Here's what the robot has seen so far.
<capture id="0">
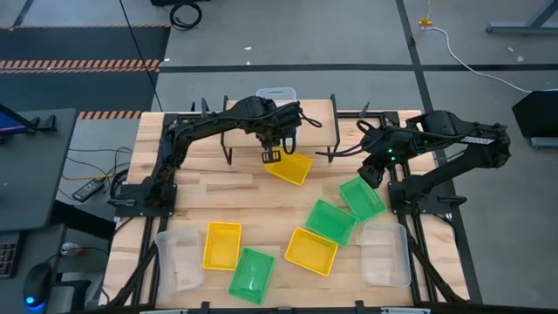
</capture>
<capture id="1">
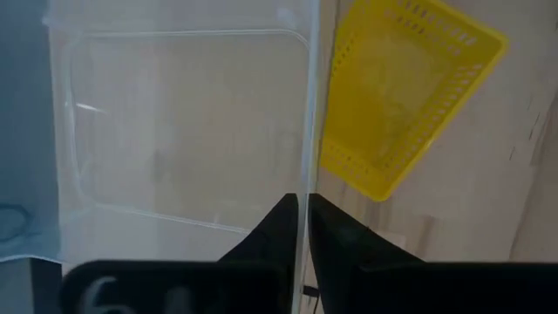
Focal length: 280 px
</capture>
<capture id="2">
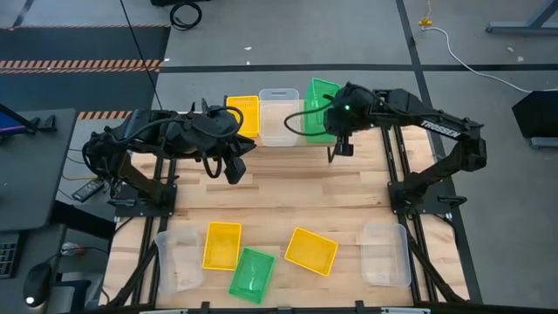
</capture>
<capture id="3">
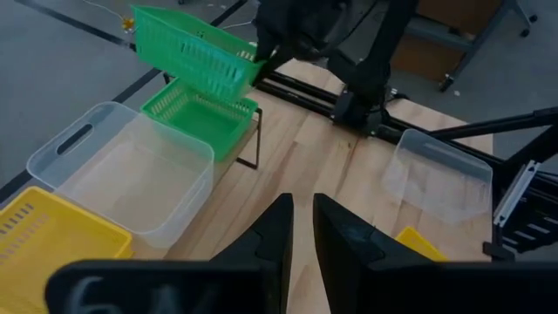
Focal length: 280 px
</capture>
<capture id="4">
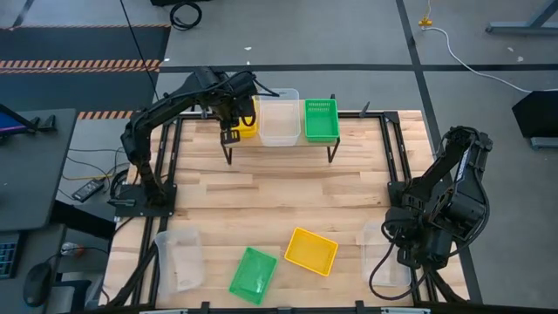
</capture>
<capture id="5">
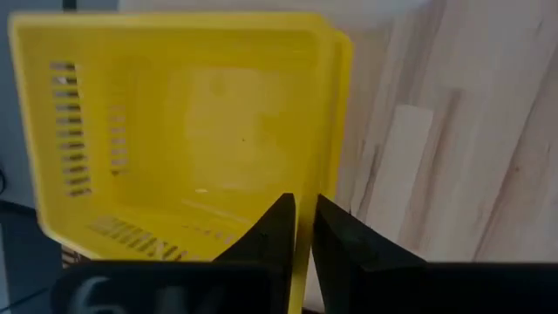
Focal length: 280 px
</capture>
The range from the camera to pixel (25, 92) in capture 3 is 182 centimetres.
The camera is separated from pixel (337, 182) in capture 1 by 31 centimetres.
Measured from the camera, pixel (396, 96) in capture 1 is 27 centimetres away.
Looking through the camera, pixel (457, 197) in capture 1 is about 28 centimetres away.
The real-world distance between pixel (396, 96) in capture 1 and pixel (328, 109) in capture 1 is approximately 7 centimetres.
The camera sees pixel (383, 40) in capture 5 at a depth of 31 centimetres.
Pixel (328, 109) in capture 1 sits 29 centimetres from the camera.
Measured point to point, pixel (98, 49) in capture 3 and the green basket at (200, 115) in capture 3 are 223 centimetres apart.
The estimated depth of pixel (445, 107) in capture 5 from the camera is 31 centimetres.
